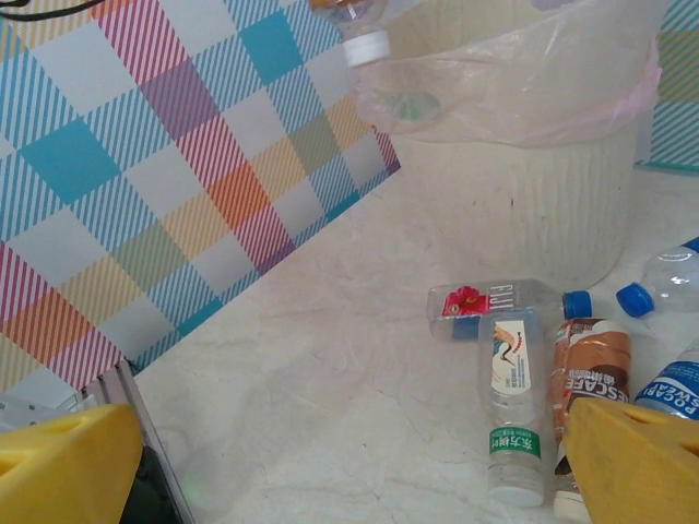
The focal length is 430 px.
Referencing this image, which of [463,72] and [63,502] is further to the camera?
[463,72]

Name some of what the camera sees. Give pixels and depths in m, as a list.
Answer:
- Fiji bottle [490, 300]: 0.445 m

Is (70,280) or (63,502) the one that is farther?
(70,280)

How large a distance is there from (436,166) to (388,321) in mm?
224

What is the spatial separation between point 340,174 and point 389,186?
0.337 ft

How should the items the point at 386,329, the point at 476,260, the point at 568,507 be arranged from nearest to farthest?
the point at 568,507, the point at 476,260, the point at 386,329

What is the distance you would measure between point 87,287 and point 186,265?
0.147 metres

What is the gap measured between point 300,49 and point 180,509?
684 millimetres

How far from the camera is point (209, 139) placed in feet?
2.213

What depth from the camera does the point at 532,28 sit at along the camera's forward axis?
11.33 inches

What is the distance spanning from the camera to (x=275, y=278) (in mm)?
718

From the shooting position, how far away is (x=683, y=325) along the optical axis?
1.330 ft

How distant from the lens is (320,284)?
0.662 metres

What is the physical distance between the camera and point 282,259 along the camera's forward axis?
82.7cm

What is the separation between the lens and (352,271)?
65.6cm

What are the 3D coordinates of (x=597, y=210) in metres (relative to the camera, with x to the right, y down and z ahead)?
(0.242, -0.051, 0.406)

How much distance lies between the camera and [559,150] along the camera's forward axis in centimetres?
35.0

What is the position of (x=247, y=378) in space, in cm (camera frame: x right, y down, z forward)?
(-12.8, 15.1, 56.5)
